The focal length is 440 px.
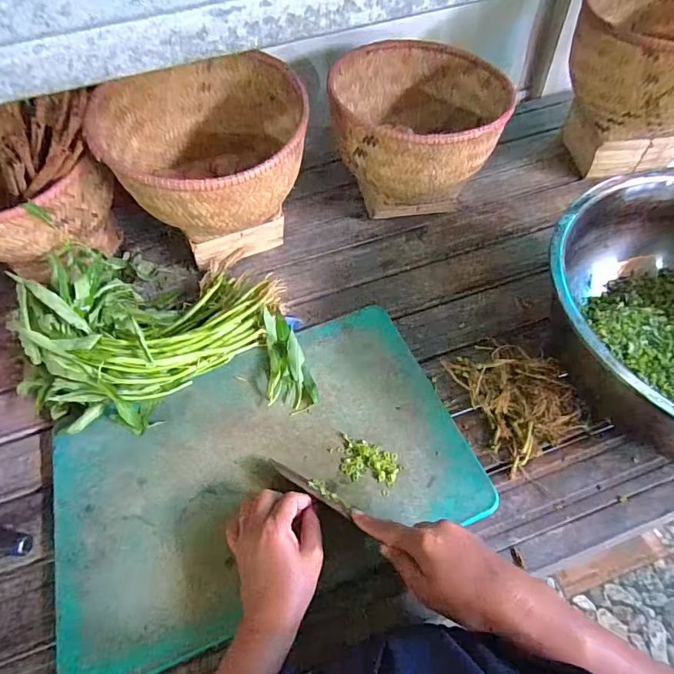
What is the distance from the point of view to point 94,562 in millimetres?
440

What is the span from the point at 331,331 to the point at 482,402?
0.215m

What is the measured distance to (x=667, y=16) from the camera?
691 millimetres

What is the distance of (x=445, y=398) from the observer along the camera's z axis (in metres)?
0.542

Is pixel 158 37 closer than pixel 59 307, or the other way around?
pixel 158 37

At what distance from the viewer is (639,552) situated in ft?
4.107

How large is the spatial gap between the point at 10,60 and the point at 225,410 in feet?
1.316

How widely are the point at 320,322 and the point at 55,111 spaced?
0.395 metres

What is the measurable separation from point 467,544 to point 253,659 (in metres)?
0.196

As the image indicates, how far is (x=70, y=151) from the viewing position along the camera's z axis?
0.514 metres

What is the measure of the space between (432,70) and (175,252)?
0.520 metres

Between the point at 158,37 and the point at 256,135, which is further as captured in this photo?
the point at 256,135

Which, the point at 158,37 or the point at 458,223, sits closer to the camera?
the point at 158,37

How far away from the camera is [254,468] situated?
1.617 feet

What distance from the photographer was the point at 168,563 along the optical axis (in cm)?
44.0

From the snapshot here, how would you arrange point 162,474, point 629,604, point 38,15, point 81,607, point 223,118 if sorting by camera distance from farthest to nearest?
point 629,604, point 223,118, point 162,474, point 81,607, point 38,15

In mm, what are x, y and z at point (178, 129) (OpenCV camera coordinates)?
(-245, -321, 676)

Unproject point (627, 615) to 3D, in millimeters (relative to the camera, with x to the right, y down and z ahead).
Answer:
(783, 752, 1177)

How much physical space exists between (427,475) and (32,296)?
0.491 metres

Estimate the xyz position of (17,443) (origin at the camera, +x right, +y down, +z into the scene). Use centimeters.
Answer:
(-39.7, 13.2, 54.3)

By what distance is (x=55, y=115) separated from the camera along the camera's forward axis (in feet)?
1.619

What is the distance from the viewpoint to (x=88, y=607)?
41.8 cm

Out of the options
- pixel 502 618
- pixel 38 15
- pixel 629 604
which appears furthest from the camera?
pixel 629 604
